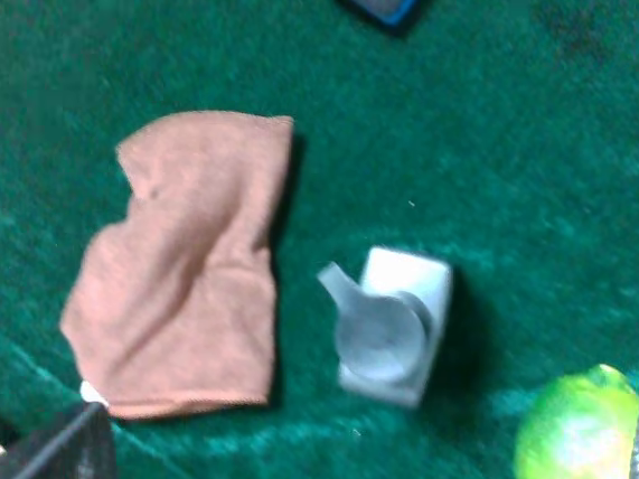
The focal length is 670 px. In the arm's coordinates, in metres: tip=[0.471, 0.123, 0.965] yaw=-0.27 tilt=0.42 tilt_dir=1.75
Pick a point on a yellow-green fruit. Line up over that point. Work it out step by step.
Yellow-green fruit: at (576, 435)
Where the gripper would land: (422, 356)
Offset right in the image ≈ 0.062 m
Offset up in the image ≈ -0.044 m
Image right, in the arm's axes = (cos(yaw), sin(yaw)) = (cos(-0.27), sin(-0.27)) = (0.964, -0.267)
Image up, in the arm's axes = (-sin(yaw), cos(yaw)) = (0.267, 0.964)
Move = offset right × image right + offset up × image up = 0.062 × (0.964, -0.267) + (-0.044) × (0.267, 0.964) = (0.048, -0.059) m
New position = tip + move = (0.471, 0.123) + (0.048, -0.059) = (0.519, 0.064) m
Length of the move = √(0.048² + (-0.059)²) = 0.076 m
Already lined up (within 0.02 m)? 0.076 ≥ 0.02, so no
